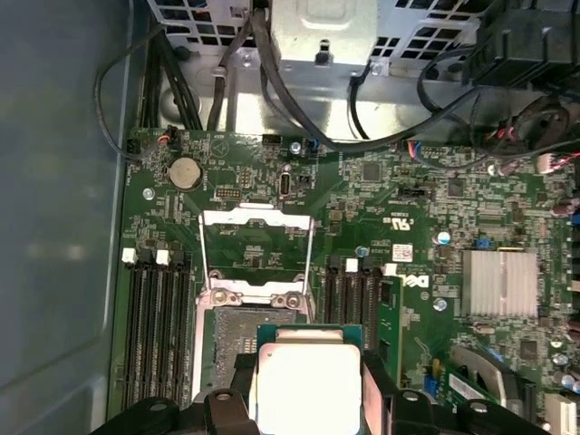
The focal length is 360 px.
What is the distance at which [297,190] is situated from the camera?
23.9 cm

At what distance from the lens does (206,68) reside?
0.260m

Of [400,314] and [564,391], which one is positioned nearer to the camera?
[400,314]

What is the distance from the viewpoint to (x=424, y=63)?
0.258 m

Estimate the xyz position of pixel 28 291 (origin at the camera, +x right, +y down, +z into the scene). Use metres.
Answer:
(-0.110, 0.030, 0.150)

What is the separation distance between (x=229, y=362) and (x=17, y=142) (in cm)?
16.4

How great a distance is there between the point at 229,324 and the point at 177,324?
0.108 feet

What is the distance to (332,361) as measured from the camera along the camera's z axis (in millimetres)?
147

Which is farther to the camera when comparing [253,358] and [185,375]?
[185,375]

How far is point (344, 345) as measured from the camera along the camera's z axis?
0.147m

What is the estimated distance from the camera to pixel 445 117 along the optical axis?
0.239 m

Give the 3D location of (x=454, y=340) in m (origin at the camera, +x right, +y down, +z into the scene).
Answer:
(0.109, 0.078, 0.235)

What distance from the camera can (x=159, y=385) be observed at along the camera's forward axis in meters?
0.225

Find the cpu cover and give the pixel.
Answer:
(256, 217)

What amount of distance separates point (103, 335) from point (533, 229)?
0.288 m

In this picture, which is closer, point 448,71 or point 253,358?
point 253,358

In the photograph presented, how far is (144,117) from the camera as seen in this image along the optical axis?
0.822 feet

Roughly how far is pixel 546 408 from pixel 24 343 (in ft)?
0.983
